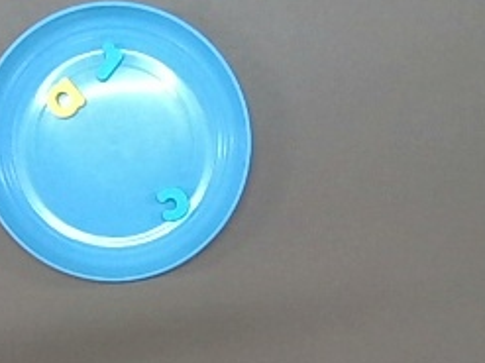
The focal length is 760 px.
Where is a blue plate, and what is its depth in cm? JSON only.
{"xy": [114, 124], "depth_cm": 55.8}
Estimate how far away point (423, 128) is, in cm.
56.5
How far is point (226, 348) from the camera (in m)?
0.594
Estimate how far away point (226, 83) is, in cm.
53.8
